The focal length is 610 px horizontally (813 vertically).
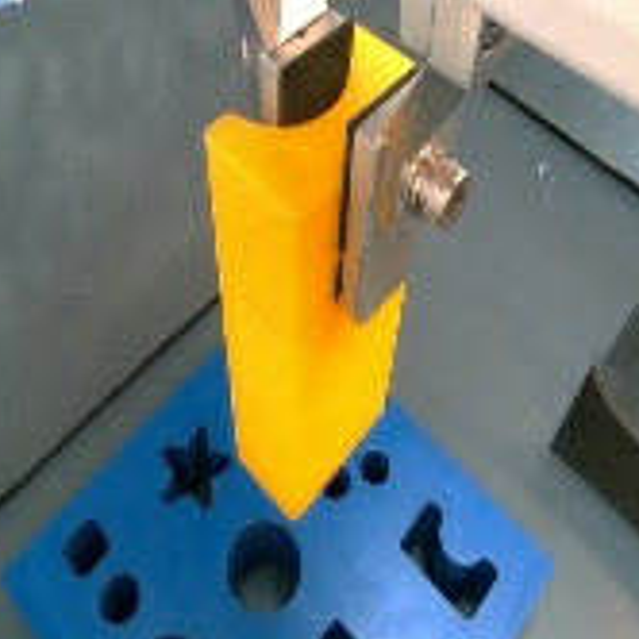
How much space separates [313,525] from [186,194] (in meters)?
0.224

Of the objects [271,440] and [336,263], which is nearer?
[336,263]

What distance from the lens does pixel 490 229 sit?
541 mm

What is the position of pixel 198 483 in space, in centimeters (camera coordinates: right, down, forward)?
(-8.3, 8.4, 40.7)

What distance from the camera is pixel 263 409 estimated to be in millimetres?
175

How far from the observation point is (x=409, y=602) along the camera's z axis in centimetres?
33.2

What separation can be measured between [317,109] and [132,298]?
338mm

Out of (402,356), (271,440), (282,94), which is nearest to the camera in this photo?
(282,94)

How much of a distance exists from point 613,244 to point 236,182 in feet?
1.602

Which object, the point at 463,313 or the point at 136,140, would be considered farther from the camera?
the point at 463,313

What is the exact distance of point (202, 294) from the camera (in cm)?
48.1

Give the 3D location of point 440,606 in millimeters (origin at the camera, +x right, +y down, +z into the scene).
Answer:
(68, 120, 331)

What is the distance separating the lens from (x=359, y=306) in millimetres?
143

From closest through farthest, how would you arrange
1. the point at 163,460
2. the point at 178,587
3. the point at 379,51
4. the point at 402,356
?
the point at 379,51
the point at 178,587
the point at 163,460
the point at 402,356

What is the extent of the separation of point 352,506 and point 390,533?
26 millimetres

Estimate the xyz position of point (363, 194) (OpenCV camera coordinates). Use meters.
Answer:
(0.009, -0.019, 0.125)

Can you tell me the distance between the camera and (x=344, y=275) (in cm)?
14.1

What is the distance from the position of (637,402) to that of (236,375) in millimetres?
380

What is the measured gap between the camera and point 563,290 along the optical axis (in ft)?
1.672

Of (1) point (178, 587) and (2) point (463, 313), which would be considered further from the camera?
(2) point (463, 313)

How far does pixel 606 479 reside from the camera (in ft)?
1.340

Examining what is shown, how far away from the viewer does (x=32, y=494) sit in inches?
16.06

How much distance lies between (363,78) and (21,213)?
325 millimetres
